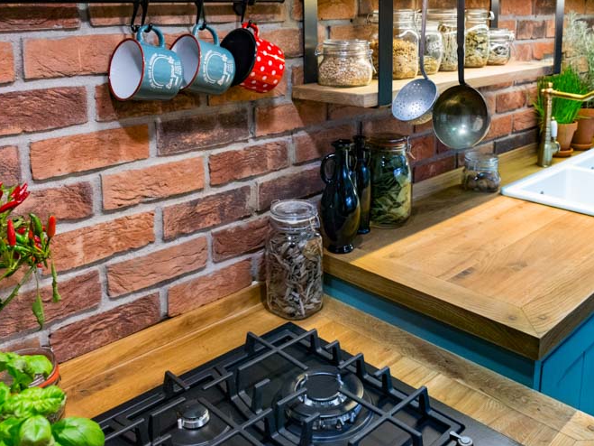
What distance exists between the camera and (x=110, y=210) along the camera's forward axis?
115 cm

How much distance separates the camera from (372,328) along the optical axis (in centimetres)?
130

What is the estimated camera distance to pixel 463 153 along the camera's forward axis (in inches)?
77.5

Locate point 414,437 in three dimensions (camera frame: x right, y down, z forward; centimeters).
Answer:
(16, 29, 90)

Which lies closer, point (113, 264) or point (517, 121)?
point (113, 264)

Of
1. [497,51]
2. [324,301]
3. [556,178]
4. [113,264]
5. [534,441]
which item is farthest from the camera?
[556,178]

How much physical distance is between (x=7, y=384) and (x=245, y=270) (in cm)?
57

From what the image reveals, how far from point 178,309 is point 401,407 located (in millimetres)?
507

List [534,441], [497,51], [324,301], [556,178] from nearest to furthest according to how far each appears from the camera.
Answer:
[534,441] → [324,301] → [497,51] → [556,178]

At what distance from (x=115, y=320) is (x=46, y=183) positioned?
0.93 ft

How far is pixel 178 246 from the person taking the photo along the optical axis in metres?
1.26

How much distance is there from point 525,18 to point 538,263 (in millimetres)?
1091

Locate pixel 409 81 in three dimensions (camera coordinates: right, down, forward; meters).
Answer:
(0.23, -0.29, 1.34)

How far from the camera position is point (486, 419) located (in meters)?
1.03

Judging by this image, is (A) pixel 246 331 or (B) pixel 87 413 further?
(A) pixel 246 331

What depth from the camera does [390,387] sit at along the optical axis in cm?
105

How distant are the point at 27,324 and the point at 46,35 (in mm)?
457

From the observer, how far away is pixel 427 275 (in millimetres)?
1304

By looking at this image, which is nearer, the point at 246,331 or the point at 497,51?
the point at 246,331

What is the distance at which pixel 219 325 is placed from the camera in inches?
52.5

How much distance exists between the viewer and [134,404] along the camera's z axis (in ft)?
3.45

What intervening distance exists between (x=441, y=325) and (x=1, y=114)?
0.83 m

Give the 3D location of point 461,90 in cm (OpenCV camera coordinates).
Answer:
(36, -29, 141)
